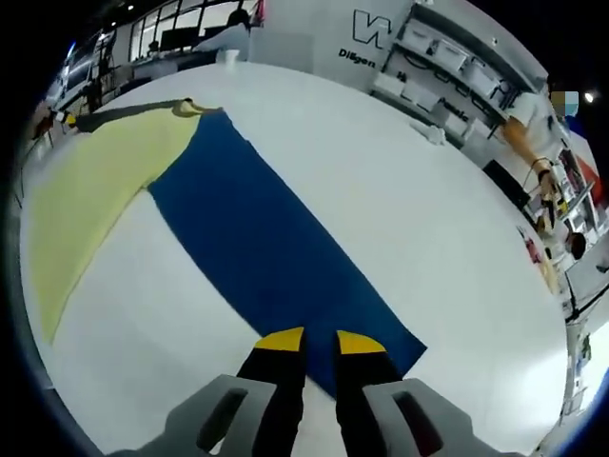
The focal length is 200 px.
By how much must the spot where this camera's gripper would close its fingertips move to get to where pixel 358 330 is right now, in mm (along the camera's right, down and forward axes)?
(23, 18, 18)

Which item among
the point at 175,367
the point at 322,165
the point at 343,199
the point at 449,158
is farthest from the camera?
the point at 449,158

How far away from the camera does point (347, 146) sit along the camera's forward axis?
0.32 meters

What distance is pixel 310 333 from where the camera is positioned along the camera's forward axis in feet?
0.44

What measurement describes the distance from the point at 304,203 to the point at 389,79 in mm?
1935

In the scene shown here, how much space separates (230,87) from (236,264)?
525 mm

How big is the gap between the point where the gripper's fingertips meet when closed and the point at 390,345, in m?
0.06

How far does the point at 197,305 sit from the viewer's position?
0.415 ft

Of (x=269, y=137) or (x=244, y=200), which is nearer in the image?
(x=244, y=200)

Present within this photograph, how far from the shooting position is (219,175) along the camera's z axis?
7.76 inches

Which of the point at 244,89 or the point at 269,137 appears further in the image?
the point at 244,89

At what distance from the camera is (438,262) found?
22.2 cm

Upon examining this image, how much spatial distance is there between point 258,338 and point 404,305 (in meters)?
0.14

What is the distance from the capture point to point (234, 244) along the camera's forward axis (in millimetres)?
160

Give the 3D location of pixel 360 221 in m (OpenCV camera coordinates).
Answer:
(0.050, -0.019, 0.221)

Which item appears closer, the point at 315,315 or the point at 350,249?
the point at 315,315

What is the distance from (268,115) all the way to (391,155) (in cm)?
25.0

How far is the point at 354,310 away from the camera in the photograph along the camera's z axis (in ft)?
0.51

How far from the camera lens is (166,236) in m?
0.15

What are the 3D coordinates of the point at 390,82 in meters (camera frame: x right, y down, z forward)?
(0.695, -1.435, 1.345)

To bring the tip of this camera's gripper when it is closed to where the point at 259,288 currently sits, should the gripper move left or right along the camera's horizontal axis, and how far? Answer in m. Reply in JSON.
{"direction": "left", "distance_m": 0.053}

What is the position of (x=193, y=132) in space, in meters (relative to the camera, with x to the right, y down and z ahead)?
(-0.181, -0.158, 0.232)

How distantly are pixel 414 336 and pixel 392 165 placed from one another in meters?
0.29

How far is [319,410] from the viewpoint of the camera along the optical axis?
0.10 metres

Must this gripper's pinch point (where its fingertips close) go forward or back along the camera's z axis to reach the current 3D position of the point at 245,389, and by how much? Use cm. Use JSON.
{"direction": "back", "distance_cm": 7.6}

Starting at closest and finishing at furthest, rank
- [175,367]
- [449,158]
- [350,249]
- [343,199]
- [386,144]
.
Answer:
[175,367] < [350,249] < [343,199] < [386,144] < [449,158]

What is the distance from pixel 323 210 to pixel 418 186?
21.1 centimetres
